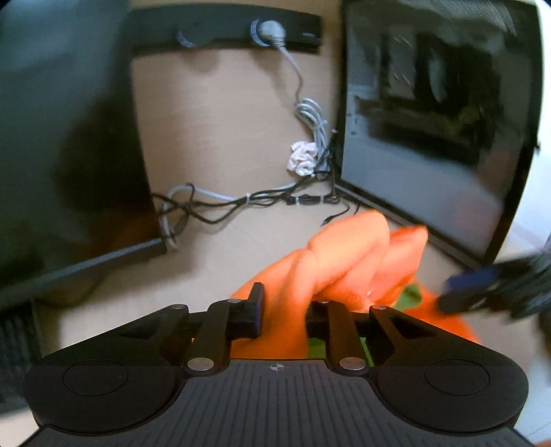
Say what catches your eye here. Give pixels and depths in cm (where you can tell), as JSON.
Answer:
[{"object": "orange garment", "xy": [344, 261]}, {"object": "black computer case", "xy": [430, 120], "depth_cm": 32.9}, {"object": "power strip", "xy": [224, 31], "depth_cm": 31.6}, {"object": "dark monitor", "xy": [62, 137], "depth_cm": 14.5}, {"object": "crumpled paper", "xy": [303, 158], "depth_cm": 50.3}]

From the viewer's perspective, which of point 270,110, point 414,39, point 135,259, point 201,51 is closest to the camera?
point 135,259

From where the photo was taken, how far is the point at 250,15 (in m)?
0.321

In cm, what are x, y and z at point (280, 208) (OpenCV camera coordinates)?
(1.2, -4.3, 47.4)

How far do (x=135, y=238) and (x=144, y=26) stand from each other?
31.5 cm

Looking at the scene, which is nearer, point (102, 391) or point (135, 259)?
point (102, 391)

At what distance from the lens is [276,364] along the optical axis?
0.062 meters

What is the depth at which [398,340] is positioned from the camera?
67 mm

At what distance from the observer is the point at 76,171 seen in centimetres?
16.1

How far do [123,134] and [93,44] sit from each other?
8.7cm

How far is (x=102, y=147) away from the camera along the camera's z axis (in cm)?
16.6

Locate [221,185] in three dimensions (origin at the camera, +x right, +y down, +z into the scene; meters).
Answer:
(-0.092, -0.085, 0.461)

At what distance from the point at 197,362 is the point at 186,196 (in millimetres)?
380

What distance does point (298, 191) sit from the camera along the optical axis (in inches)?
20.54

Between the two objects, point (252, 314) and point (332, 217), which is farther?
point (332, 217)

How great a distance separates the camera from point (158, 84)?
0.324 metres

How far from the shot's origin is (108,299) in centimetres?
28.4

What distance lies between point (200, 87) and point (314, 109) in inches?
8.67
